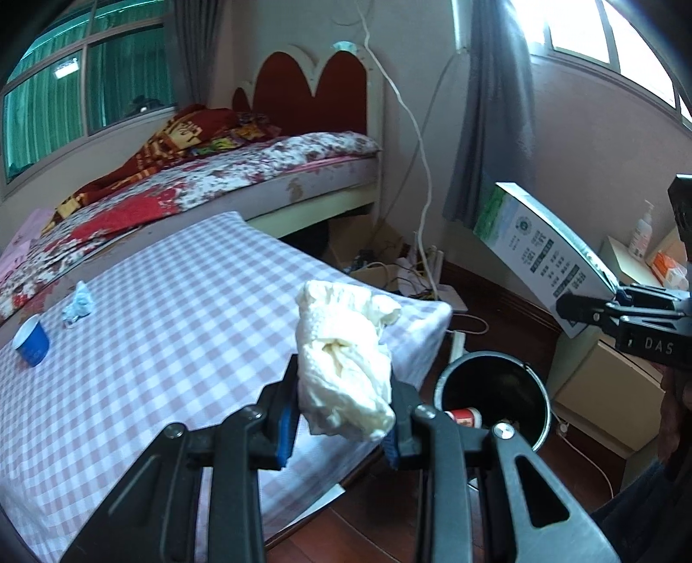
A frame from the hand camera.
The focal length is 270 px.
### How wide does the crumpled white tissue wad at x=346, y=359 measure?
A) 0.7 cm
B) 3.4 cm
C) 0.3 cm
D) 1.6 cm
B

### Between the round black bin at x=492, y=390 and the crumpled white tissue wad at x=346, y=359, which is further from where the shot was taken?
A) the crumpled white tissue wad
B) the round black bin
B

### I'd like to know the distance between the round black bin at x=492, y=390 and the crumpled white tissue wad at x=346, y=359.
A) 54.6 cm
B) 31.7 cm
A

